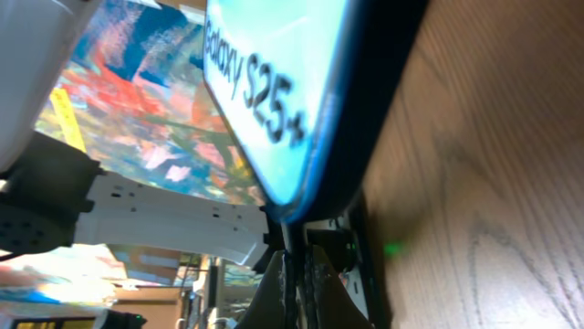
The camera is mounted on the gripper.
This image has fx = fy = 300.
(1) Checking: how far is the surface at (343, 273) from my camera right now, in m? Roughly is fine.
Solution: Somewhere near 0.43 m.
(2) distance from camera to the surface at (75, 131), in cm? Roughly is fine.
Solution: 105 cm.
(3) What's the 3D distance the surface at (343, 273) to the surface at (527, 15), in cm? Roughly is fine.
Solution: I get 36 cm.
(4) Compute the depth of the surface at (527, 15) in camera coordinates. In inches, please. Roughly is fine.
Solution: 11 in.
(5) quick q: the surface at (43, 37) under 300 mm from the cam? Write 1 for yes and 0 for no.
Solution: 1
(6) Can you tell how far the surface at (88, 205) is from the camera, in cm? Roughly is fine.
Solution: Its depth is about 28 cm.
